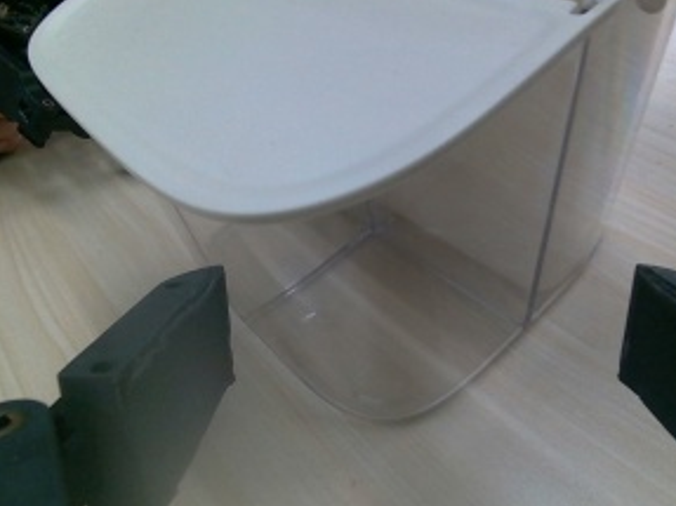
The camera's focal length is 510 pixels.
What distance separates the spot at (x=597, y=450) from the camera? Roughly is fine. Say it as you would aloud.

sixteen centimetres

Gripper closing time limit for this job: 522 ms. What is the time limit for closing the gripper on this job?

The gripper closing time limit is 522 ms.

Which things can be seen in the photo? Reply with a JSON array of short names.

["clear plastic container", "white lid", "dark gripper fingers", "light wood-grain surface", "dark object in the top left corner"]

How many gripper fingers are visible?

Two fingers

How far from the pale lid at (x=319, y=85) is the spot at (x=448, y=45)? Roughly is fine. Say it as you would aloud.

three centimetres

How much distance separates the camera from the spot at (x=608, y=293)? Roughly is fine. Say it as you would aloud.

twenty centimetres

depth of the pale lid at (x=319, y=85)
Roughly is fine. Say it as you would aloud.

twelve centimetres

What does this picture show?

A clear plastic container with a white lid stands on a light wood-grain surface, with two dark gripper fingers in front of it.

